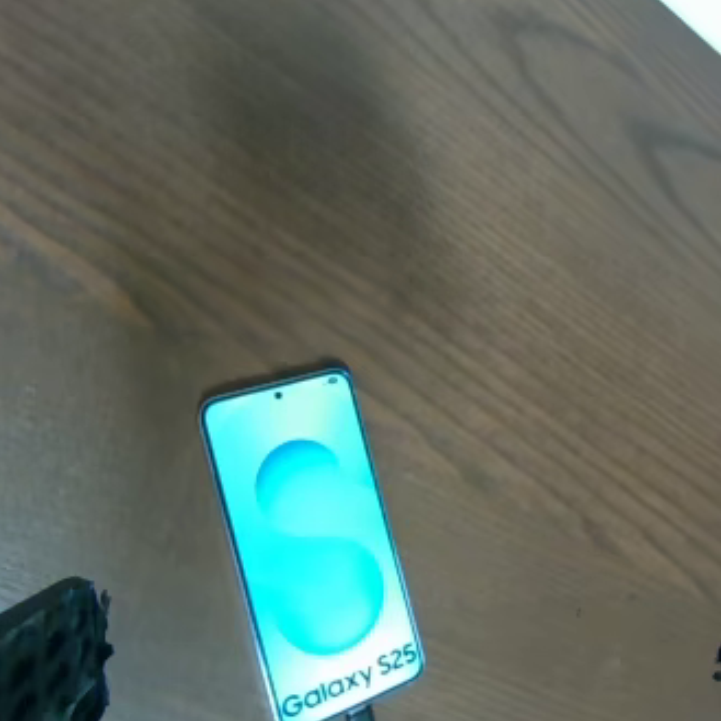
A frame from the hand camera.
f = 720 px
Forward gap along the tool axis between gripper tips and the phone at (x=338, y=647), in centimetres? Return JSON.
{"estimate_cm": 15.3}
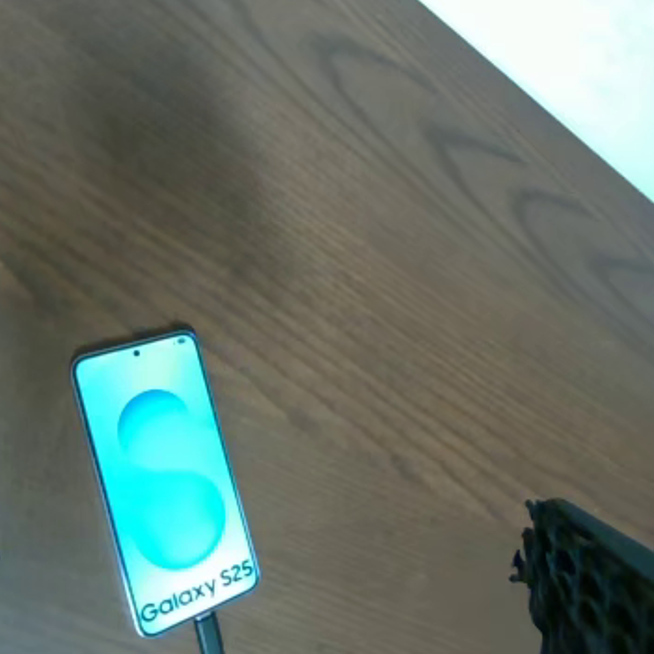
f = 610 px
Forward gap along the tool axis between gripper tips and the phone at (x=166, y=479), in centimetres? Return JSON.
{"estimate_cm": 17.6}
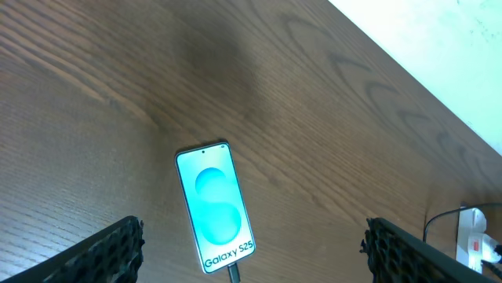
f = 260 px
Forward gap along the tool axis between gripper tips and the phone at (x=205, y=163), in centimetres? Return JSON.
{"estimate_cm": 19.6}
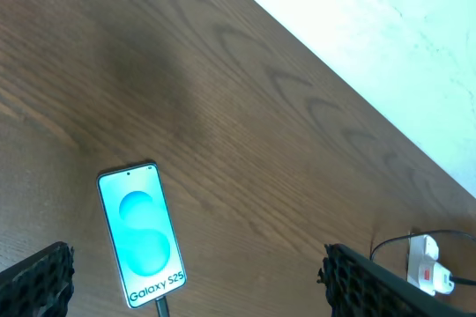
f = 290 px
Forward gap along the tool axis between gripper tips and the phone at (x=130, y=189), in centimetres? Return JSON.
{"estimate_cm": 19.7}
